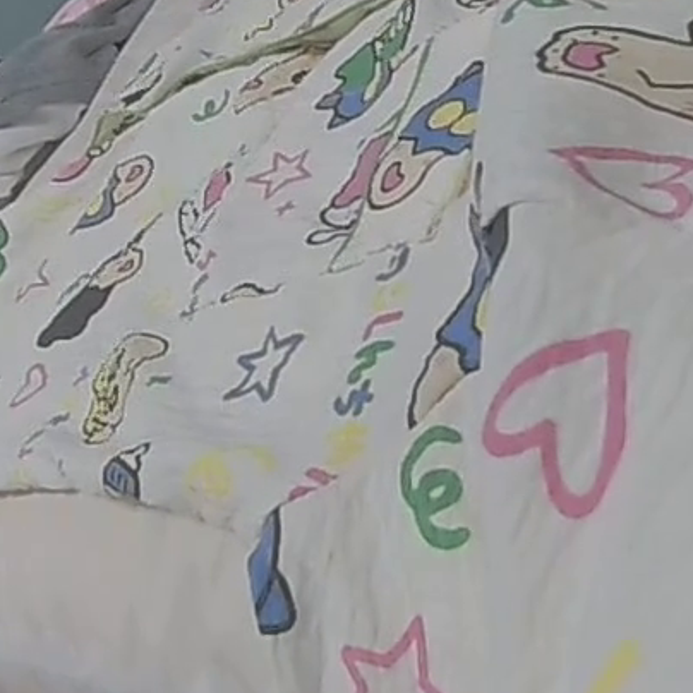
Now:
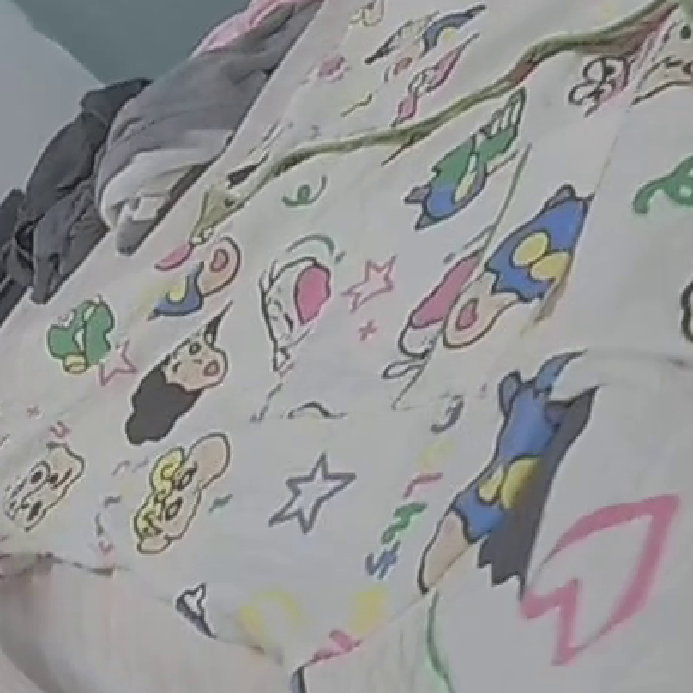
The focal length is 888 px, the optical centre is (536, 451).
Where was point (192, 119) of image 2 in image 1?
[45, 93]
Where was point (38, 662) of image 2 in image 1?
out of view
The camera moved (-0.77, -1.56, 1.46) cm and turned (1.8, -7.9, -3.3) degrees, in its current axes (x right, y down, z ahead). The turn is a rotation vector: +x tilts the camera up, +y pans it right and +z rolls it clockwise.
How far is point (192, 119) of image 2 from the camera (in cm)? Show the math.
Same point in image 1: (45, 93)
Lens distortion: too large to triangulate
Estimated depth: about 71.0 cm
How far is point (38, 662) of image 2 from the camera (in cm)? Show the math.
Same point in image 1: out of view, so can't triangulate
Estimated depth: about 36.3 cm
